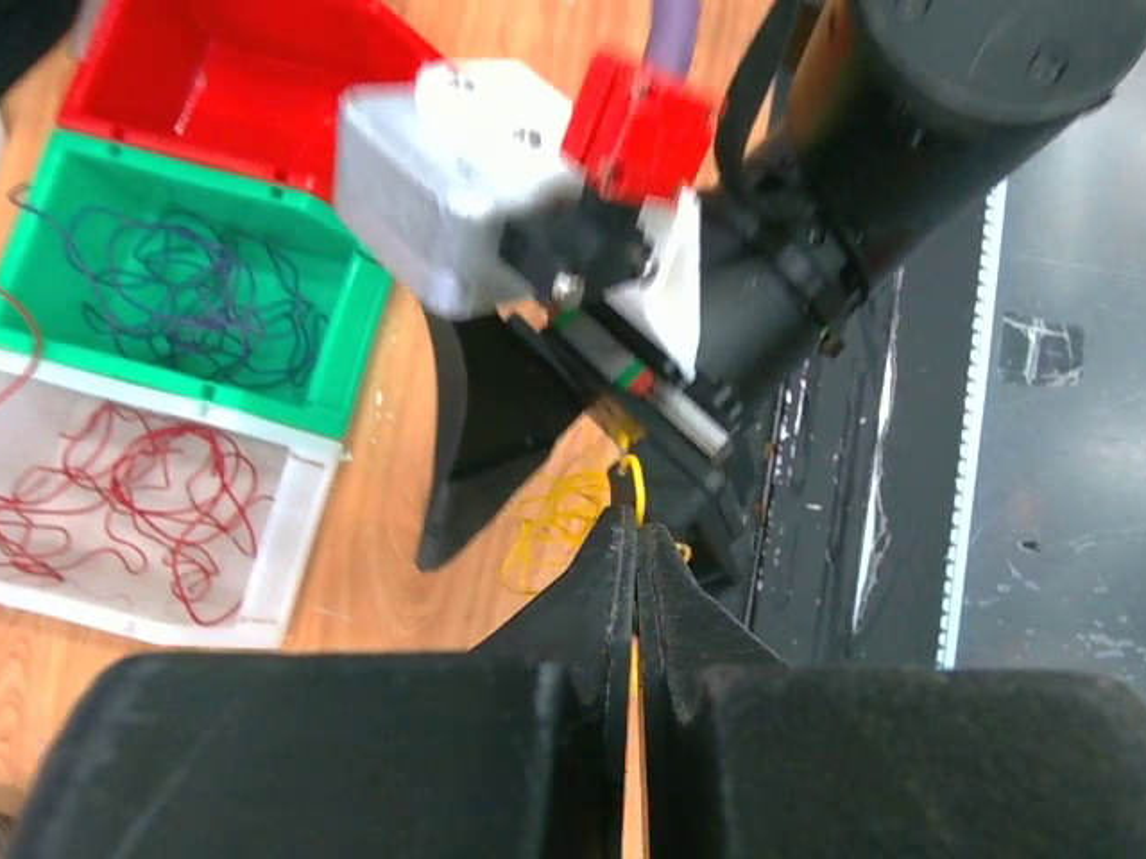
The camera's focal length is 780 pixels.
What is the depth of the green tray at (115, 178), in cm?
41.6
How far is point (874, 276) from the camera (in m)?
0.217
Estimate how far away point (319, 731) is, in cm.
3.3
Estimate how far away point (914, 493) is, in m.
0.489
